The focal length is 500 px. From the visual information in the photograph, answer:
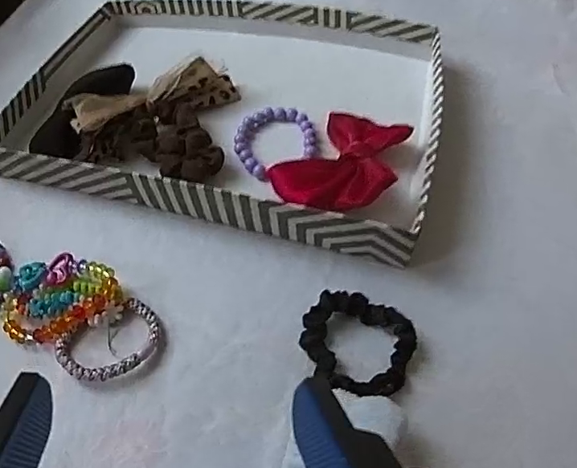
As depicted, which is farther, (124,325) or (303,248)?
(303,248)

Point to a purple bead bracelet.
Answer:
[274,143]

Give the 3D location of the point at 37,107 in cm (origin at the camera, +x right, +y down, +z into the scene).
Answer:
(-21.5, -11.5, 38.2)

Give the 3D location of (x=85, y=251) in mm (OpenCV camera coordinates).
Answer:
(-132, 11, 302)

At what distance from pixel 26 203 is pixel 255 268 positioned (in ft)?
0.605

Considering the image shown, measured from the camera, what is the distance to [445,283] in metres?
0.285

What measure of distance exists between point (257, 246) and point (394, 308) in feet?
0.306

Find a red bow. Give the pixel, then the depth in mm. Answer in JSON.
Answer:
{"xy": [339, 171], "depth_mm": 310}

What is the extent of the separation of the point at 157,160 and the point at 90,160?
2.28 inches

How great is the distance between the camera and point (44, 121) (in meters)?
0.347

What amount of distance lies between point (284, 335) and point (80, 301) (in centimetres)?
11.8

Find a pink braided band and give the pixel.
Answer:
[110,347]

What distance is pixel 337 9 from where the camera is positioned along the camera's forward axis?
1.323 feet

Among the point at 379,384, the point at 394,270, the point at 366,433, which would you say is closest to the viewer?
the point at 366,433

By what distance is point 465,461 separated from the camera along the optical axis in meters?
0.223

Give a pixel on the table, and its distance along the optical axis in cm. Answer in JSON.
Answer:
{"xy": [551, 270], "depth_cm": 28.8}

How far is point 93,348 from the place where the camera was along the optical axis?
0.856ft

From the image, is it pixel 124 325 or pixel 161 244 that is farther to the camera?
pixel 161 244

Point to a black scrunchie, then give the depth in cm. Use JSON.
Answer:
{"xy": [358, 343], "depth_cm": 26.3}

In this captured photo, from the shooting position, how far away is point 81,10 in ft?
1.606

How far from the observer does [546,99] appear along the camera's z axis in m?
0.387

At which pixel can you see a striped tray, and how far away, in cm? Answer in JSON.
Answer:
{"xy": [190, 191], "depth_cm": 29.0}

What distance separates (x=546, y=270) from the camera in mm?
289
